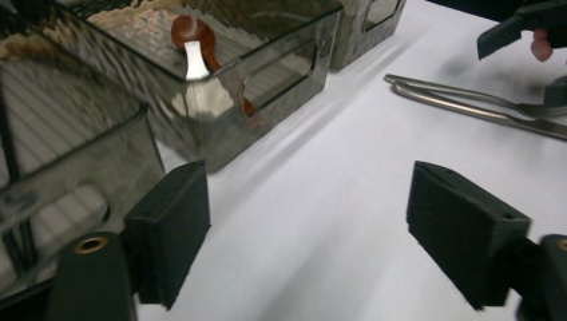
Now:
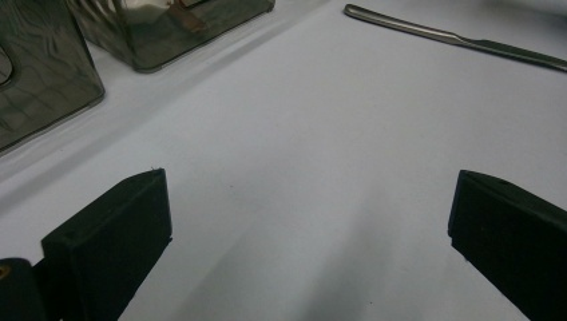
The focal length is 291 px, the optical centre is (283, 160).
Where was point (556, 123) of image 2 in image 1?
out of view
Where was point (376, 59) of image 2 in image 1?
[429, 147]
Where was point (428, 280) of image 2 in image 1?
out of view
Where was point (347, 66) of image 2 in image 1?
[400, 157]
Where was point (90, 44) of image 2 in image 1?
[156, 141]
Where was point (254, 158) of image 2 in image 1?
[319, 278]
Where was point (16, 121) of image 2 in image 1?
hidden
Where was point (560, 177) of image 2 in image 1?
out of view
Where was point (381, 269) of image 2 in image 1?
out of view
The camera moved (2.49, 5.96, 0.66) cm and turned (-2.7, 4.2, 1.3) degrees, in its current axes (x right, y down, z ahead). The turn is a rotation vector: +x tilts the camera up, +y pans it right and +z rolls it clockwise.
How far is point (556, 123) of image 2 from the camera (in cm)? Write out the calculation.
Match in image 1: out of view, so can't triangulate
Estimated depth: about 21.6 cm
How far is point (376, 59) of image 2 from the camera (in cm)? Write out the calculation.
Match in image 1: (429, 147)
Lens distortion: small
With the camera's turn undone = (429, 147) rotated by (2.7, -4.2, -1.3) degrees = (403, 131)
Parallax in y = 131 - 59 = 72 px
Pixels from centre = 131 - 160 = -29 px
Depth = (focal length * move down - pixels from centre * move ahead) / parallax = (291 * 5.96 - (-29) * 0.66) / 72 = (1734.36 - (-19.14)) / 72 = 1753.5 / 72 = 24.4 cm
